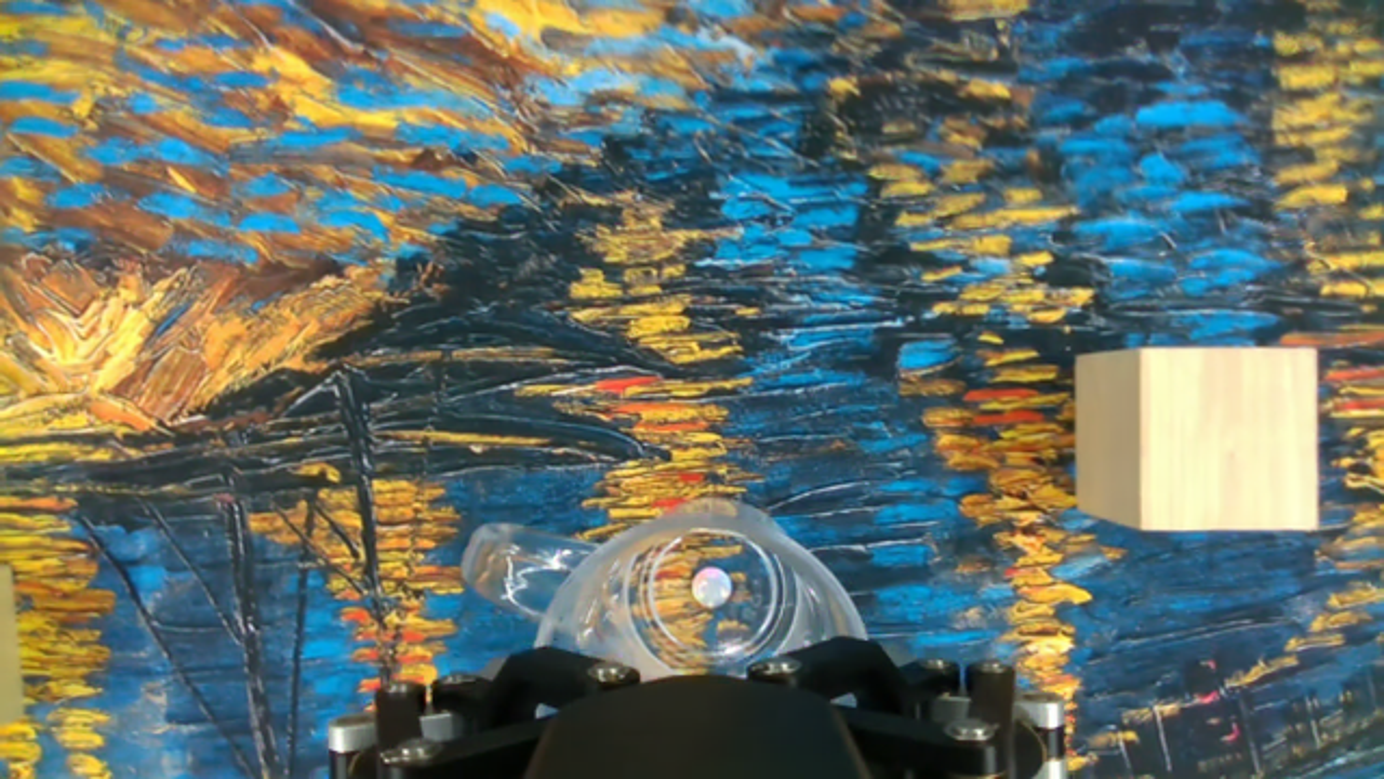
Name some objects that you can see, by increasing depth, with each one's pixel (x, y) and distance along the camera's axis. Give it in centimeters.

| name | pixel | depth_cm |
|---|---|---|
| light wooden block | [1168, 440] | 32.5 |
| light wooden block | [11, 684] | 38.4 |

